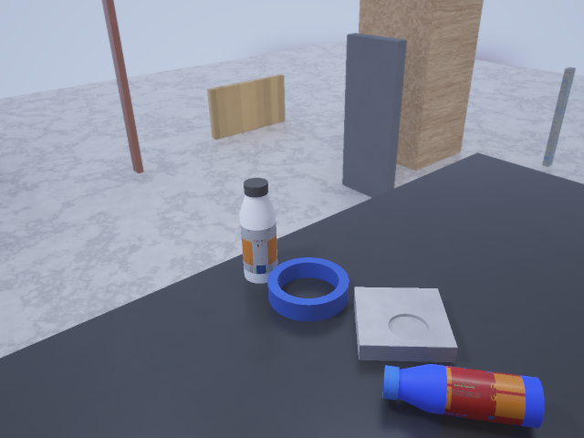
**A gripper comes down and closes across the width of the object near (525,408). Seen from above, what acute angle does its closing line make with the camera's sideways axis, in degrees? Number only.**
78

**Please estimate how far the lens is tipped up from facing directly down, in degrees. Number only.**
62

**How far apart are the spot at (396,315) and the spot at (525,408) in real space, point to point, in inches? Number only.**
6.4

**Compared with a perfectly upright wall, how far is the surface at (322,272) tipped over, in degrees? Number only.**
0

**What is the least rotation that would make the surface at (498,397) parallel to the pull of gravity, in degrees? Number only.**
46

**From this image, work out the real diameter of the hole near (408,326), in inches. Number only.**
1.7

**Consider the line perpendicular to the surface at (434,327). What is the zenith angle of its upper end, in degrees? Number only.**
0

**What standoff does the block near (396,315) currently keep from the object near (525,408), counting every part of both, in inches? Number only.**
1.3

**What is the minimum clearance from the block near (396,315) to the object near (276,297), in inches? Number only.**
0.3

